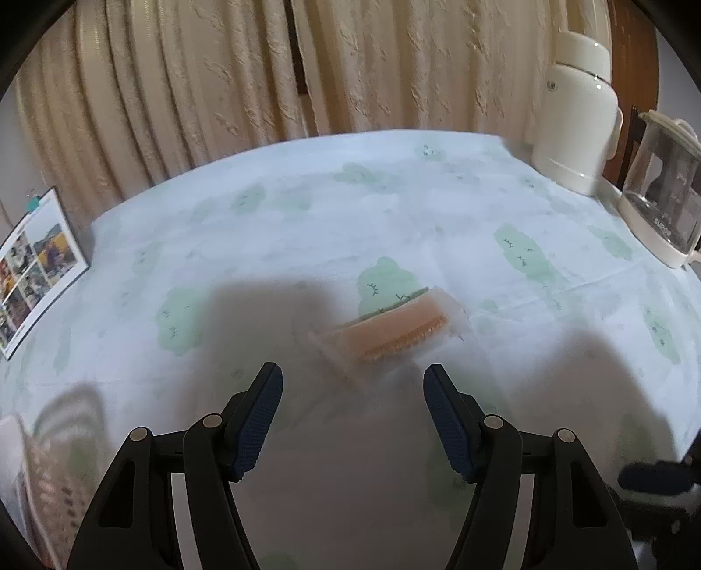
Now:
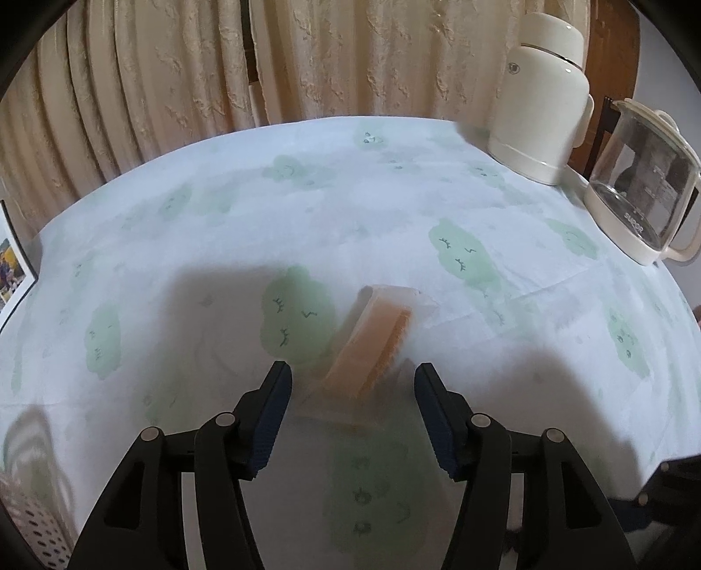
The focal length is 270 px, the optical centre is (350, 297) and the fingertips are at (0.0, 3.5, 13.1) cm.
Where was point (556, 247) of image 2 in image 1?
[598, 250]
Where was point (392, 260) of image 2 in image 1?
[467, 255]
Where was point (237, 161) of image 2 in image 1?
[307, 165]
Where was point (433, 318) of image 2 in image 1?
[506, 303]
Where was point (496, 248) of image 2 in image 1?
[550, 250]
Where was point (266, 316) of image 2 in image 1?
[362, 298]
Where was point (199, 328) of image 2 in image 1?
[293, 309]
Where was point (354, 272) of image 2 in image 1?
[437, 264]
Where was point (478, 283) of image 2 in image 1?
[537, 276]
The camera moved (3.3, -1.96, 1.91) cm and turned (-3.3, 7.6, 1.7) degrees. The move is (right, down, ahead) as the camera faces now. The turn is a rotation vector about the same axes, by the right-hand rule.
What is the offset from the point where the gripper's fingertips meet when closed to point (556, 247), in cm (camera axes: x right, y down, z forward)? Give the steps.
Match in image 1: (598, 250)
Lens distortion: too large to triangulate
Depth ≈ 18.9 cm
Right of the camera ≈ 18.6 cm
Down from the camera ≈ -4.5 cm
Offset = (right, down, depth) - fingertips = (18.6, -4.5, 18.9) - (0.0, 3.5, 13.1) = (18.6, -8.0, 5.8) cm
Between the fingers? no
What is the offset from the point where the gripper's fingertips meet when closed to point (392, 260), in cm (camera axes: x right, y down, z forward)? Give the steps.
Match in image 1: (467, 255)
Lens distortion: too large to triangulate
Depth ≈ 17.4 cm
Right of the camera = (x - centre x) * depth / focal length = (392 - 350) * 17.4 / 270 = 2.7 cm
Down from the camera = (y - centre y) * depth / focal length = (260 - 297) * 17.4 / 270 = -2.4 cm
Offset = (right, down, depth) - fingertips = (2.7, -2.4, 17.4) - (0.0, 3.5, 13.1) = (2.7, -5.9, 4.3) cm
Between the fingers? no
